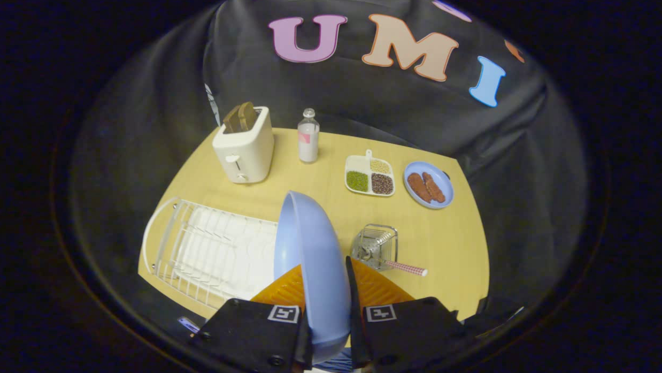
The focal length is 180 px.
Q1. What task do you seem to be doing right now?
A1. I seem to be moving a light blue dish held in my gripper near a white dish rack.

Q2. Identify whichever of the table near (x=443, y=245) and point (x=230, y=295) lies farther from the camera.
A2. the table near (x=443, y=245)

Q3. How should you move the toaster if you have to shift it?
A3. Keep it upright and hold its sides

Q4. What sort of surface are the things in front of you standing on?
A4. They are on a light yellowish, wood-like tabletop with dark cloth hanging behind it.

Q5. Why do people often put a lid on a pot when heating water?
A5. A lid traps heat and steam, so the water boils sooner and uses less energy.

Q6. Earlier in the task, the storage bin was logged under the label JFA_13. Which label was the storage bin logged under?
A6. JFA_13

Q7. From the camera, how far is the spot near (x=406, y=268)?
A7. 256 mm

